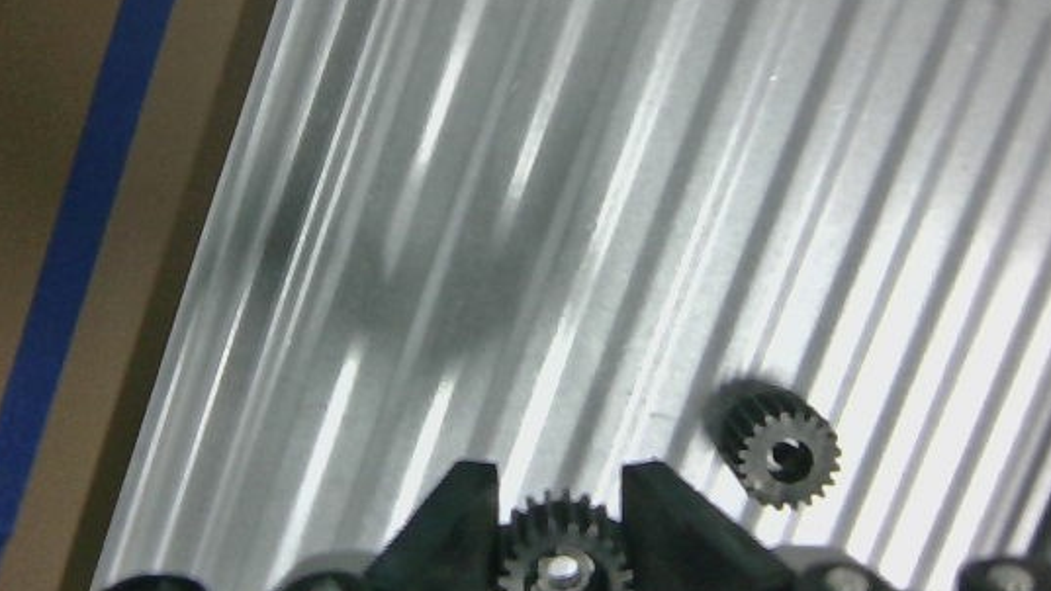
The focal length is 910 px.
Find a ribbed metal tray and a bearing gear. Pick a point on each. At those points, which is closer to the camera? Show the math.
Ribbed metal tray: pixel (684, 73), depth ~ 18.3 cm
Bearing gear: pixel (566, 578), depth ~ 13.7 cm
Compare the depths: 13.7 < 18.3
Closer: bearing gear
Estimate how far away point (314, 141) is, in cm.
18.2
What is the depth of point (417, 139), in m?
0.18
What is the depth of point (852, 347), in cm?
19.0
